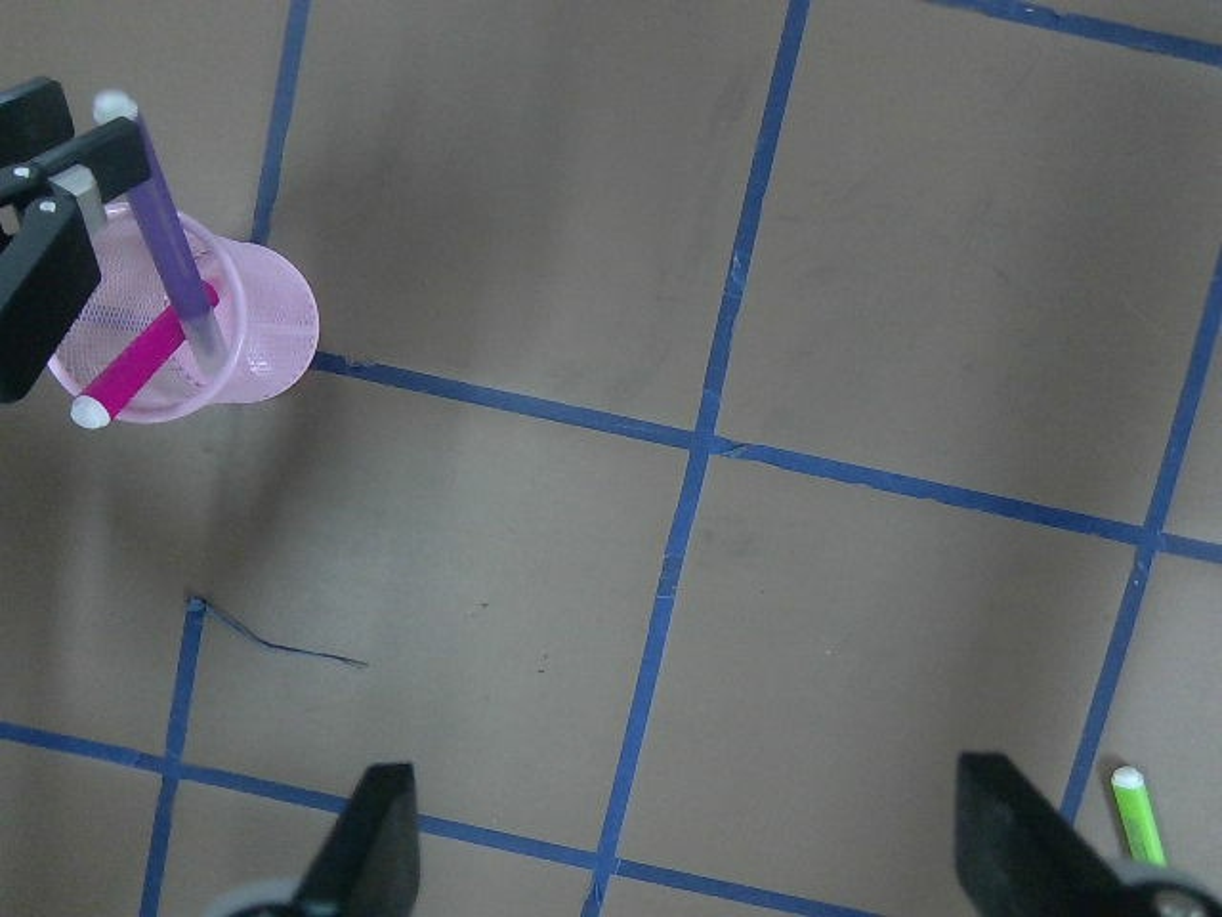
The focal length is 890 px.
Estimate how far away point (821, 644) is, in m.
0.47
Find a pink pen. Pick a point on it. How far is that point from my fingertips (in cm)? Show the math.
Where the fingertips would meet: at (680, 778), depth ≈ 16.0 cm
Pink pen: at (155, 344), depth ≈ 36.4 cm
Ahead = object depth - fingertip depth = 36.4 - 16.0 = 20.4 cm
Right of the fingertips ≈ -20.0 cm
Down from the fingertips ≈ -10.4 cm
Straight-line distance = √(ahead² + right² + down²) = √(20.4² + (-20.0)² + (-10.4)²) = 30.4 cm
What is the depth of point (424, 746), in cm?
48.5
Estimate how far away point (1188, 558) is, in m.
0.46
